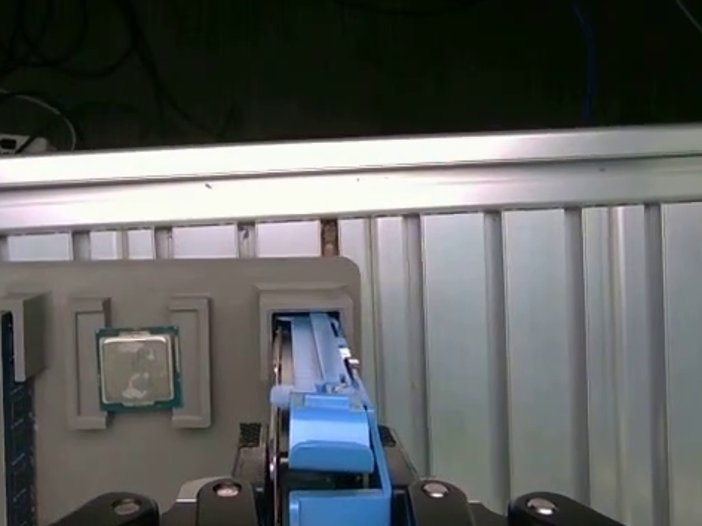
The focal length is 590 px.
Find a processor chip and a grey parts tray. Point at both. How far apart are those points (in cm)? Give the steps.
Processor chip: at (137, 358), depth: about 26.5 cm
Grey parts tray: at (220, 303), depth: about 27.7 cm
Offset in the image plane: about 4.3 cm
Depth offset = 27.7 - 26.5 = 1.2 cm
Total distance = sqrt(offset in the image plane^2 + depth offset^2) = sqrt(4.3^2 + 1.2^2) = 4.5 cm
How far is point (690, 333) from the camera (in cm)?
29.1
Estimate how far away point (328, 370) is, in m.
0.17
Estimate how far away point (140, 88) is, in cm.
110.0
